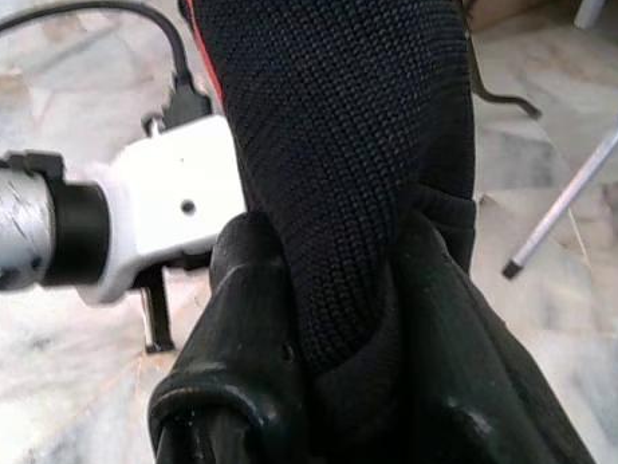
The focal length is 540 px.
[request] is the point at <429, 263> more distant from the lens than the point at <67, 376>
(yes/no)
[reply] no
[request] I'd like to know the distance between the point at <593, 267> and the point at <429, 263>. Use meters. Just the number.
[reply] 1.124
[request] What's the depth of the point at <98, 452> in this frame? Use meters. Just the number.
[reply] 0.876
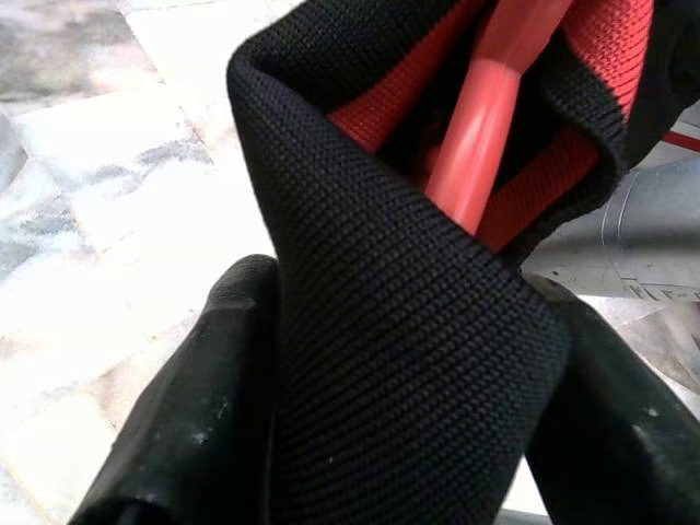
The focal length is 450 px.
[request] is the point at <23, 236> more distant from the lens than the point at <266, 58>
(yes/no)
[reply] yes
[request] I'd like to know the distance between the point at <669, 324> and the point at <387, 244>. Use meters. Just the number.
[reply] 1.254
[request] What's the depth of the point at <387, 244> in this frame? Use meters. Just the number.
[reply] 0.053
